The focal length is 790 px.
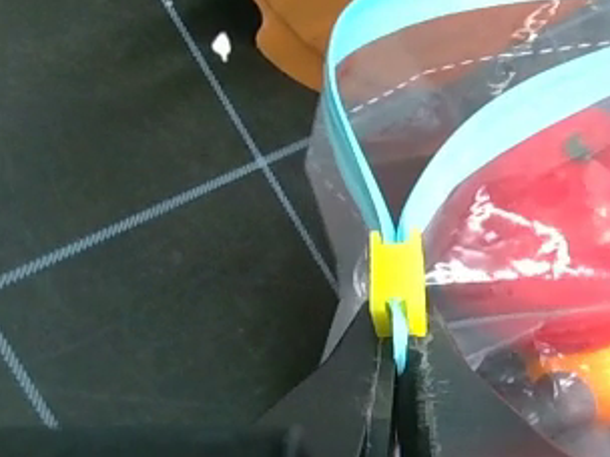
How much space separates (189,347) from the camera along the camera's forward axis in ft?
0.838

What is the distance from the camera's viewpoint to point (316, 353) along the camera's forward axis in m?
0.279

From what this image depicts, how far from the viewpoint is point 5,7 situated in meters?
0.262

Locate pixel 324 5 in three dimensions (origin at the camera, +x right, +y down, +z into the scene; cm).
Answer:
(0.7, -7.6, 26.9)

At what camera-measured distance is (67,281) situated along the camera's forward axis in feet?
0.796

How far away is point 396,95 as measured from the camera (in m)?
0.224

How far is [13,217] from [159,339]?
56 millimetres

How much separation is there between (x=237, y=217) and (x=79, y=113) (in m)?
0.061

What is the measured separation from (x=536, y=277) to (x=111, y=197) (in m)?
0.135

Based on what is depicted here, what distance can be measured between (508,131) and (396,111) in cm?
8.4

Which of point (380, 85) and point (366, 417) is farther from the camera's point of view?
point (380, 85)

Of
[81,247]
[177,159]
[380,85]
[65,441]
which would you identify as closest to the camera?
[65,441]

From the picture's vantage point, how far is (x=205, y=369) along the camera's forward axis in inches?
10.08

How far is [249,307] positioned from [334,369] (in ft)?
0.546

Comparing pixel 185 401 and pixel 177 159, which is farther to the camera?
pixel 177 159

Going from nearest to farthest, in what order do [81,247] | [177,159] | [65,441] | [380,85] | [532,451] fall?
1. [65,441]
2. [532,451]
3. [380,85]
4. [81,247]
5. [177,159]

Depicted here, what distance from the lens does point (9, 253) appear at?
9.33 inches

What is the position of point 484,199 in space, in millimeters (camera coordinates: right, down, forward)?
(52, -8, 223)

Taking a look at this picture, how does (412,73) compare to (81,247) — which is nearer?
(412,73)

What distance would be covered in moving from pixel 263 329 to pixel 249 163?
6.2 centimetres

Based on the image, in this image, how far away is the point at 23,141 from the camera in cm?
25.0

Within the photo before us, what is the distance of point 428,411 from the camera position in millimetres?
91

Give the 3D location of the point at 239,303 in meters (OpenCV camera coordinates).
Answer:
(-0.021, 0.025, 0.270)
